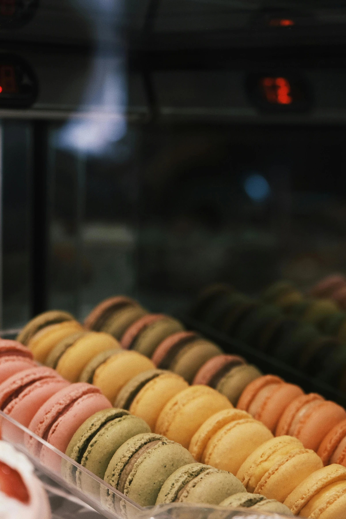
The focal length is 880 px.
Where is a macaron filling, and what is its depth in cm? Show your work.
Location: (133, 463)
Opposite edges: (116, 489), (154, 438)
Size in pixels = sqrt((154 - 116)^2 + (489 - 438)^2) = 64 px
Physical size: about 3.2 cm
Distance from the camera = focal length * physical size / size in pixels = 880 * 3.2 / 64 = 44.0 cm
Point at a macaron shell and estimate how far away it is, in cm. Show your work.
Location: (189, 412)
Opposite edges: (158, 433), (219, 393)
Size in pixels = sqrt((219 - 158)^2 + (433 - 393)^2) = 73 px
Physical size: about 4.1 cm
Distance from the camera = focal length * physical size / size in pixels = 880 * 4.1 / 73 = 49.4 cm
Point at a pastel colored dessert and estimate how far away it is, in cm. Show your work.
Location: (144, 467)
Opposite edges: (101, 495), (181, 445)
Size in pixels = sqrt((181 - 101)^2 + (495 - 445)^2) = 94 px
Physical size: about 4.7 cm
Distance from the camera = focal length * physical size / size in pixels = 880 * 4.7 / 94 = 44.0 cm
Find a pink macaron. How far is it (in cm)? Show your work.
Location: (64, 419)
Opposite edges: (33, 453), (93, 386)
Size in pixels = sqrt((93 - 33)^2 + (453 - 386)^2) = 90 px
Physical size: about 4.9 cm
Distance from the camera = focal length * physical size / size in pixels = 880 * 4.9 / 90 = 47.9 cm
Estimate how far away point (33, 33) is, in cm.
56.1
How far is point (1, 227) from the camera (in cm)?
75.3
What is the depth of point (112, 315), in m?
0.672
